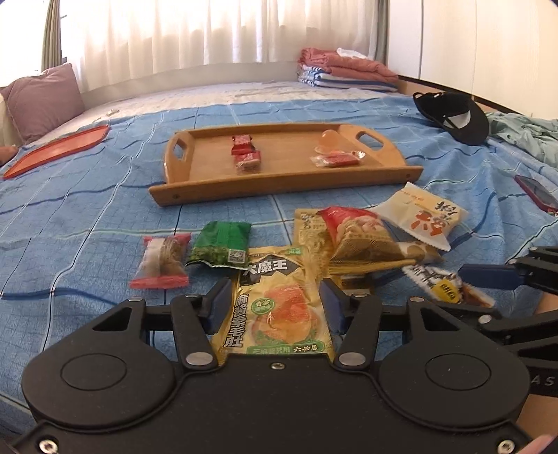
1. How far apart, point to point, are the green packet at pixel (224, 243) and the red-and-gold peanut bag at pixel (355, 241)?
10.5 centimetres
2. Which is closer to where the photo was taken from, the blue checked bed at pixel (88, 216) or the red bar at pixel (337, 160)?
the blue checked bed
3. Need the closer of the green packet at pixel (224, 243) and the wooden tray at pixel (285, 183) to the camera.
the green packet
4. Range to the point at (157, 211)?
27.9 centimetres
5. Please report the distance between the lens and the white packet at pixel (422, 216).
22.4 centimetres
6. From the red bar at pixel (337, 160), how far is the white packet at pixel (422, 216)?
18.3 centimetres
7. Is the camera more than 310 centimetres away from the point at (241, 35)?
no
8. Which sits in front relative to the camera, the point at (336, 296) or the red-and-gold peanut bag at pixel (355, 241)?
the point at (336, 296)
